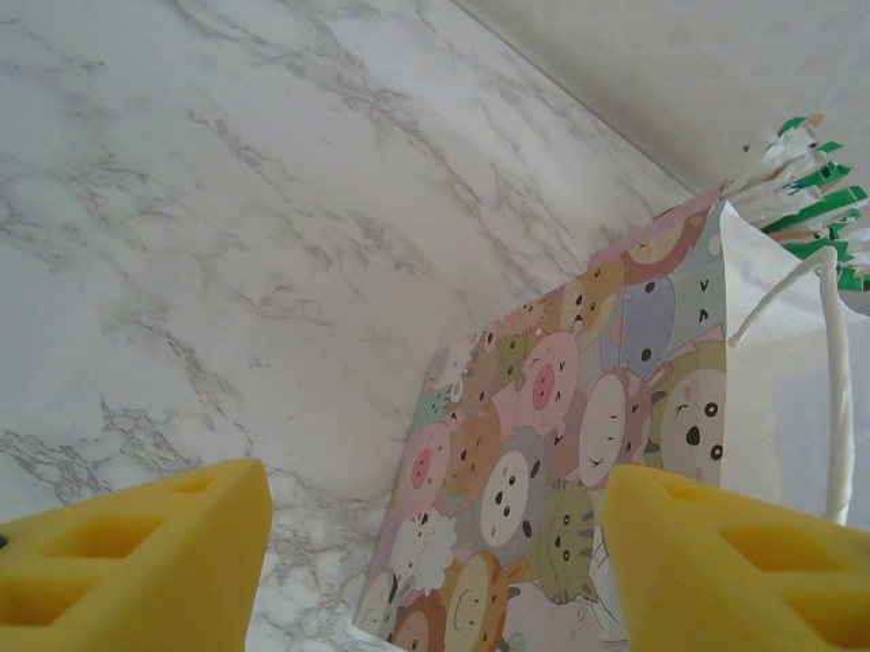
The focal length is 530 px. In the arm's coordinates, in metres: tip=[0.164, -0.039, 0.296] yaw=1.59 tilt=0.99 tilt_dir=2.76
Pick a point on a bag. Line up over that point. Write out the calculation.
Bag: at (571, 448)
Going straight down, the gripper lands at: (201, 513)
Error right in the image ≈ 0.133 m
Error up in the image ≈ 0.029 m
Image right, in the arm's axes = (cos(yaw), sin(yaw)) = (cos(1.59), sin(1.59)) = (-0.019, 1.000)
Image up, in the arm's axes = (-sin(yaw), cos(yaw)) = (-1.000, -0.019)
Move = error right × image right + error up × image up = 0.133 × (-0.019, 1.000) + 0.029 × (-1.000, -0.019) = (-0.032, 0.132) m
New position = tip + move = (0.164, -0.039) + (-0.032, 0.132) = (0.132, 0.093) m
Distance to move = √((-0.032)² + 0.132²) = 0.136 m
Lined up already (within 0.02 m)? 0.136 ≥ 0.02, so no
